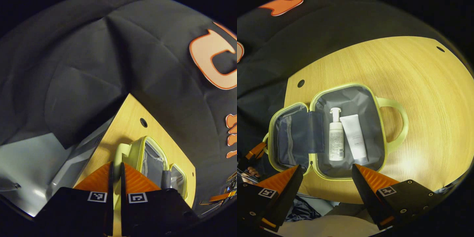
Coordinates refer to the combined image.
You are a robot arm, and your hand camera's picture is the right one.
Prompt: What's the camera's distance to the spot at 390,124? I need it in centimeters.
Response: Maybe 31 cm.

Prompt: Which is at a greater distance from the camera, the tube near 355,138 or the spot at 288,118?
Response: Farther: the spot at 288,118

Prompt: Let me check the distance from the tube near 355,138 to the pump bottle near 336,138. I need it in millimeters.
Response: That's roughly 56 mm.

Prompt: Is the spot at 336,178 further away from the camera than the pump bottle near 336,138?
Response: Nope

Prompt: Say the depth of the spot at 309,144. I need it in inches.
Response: Somewhere near 11 in.

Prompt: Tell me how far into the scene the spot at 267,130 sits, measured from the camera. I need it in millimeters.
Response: Looks like 658 mm.

